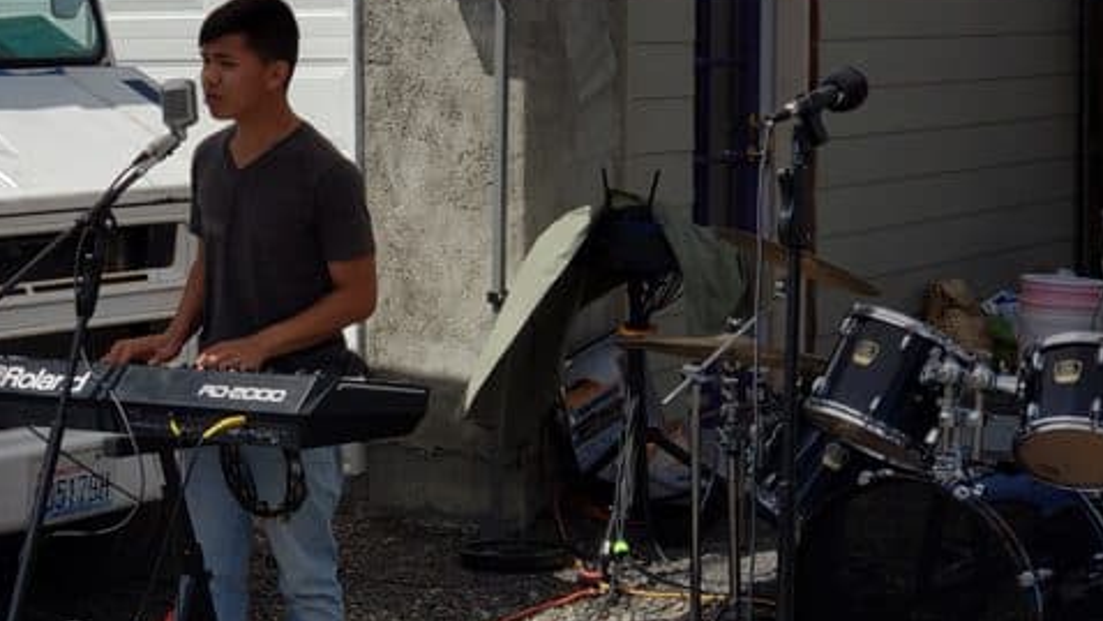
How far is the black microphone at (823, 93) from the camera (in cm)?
441.4
